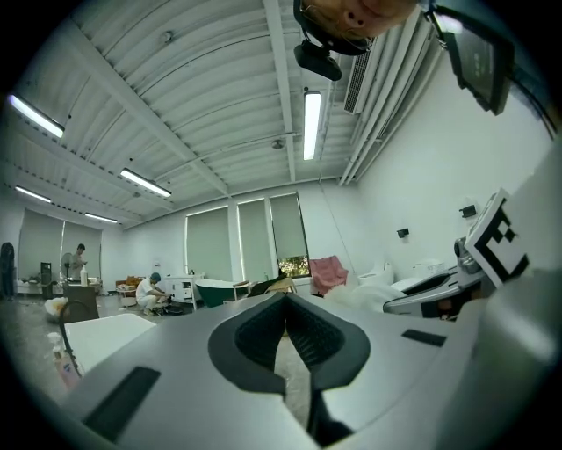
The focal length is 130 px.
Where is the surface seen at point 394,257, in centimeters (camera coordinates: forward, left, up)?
(200.5, -207.2, -57.5)

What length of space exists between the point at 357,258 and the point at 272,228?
2144 millimetres

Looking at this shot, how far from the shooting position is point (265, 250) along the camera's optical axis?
3.16 meters

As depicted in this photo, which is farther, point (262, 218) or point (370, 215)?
point (262, 218)

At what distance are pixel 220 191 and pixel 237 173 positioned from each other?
62.0cm

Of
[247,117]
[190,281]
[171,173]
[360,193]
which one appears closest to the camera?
[247,117]

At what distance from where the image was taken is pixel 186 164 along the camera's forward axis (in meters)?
1.84

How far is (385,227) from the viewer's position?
7.223 ft

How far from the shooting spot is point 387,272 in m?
1.84

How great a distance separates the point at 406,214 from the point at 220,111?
3078 millimetres

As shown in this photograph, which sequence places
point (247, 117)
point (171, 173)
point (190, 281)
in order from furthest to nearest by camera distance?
point (190, 281) > point (171, 173) > point (247, 117)

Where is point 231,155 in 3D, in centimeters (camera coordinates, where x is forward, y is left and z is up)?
(218.3, 95.6, 133.2)

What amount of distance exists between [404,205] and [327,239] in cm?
168.7

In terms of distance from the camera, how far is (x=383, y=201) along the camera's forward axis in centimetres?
218.4

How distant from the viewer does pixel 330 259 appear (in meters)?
2.77

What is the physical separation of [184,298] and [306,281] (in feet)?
9.59

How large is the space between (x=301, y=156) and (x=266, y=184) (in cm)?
108.4

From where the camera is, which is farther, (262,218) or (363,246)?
(262,218)

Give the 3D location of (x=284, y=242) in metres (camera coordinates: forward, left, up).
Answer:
(3.209, -0.044, -0.369)

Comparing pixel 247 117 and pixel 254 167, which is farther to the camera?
pixel 254 167

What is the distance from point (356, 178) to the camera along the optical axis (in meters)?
2.94

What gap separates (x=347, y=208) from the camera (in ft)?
9.79

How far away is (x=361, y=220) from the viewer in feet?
9.45
